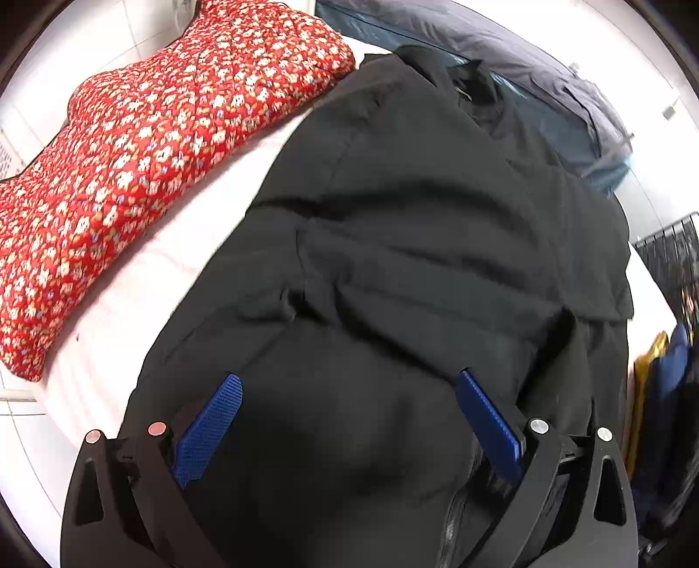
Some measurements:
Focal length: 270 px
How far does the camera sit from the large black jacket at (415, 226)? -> 18.9 cm
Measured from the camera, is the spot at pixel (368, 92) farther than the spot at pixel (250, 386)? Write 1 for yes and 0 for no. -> 1
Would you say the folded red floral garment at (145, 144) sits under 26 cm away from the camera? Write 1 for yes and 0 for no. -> 1
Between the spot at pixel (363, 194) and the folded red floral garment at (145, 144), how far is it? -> 18.8 cm
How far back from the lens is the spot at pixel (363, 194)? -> 18.8 cm
